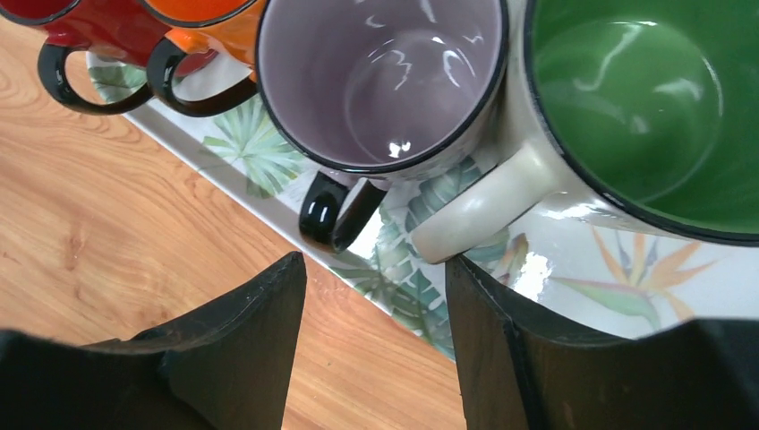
If a cloth were dragged sideways across the view toward the right, which would be the final one it met, the orange mug near x=214, y=24 or the handle near x=330, y=232?
the handle

Seen from in front of a backlit sign showing this photo, does the orange mug near x=214, y=24 appear to the left or right of the handle near x=330, y=232?
left

If a printer prints this photo starting from its bottom edge, which of the orange mug near x=214, y=24 or the handle near x=330, y=232 gets printed first?
the handle

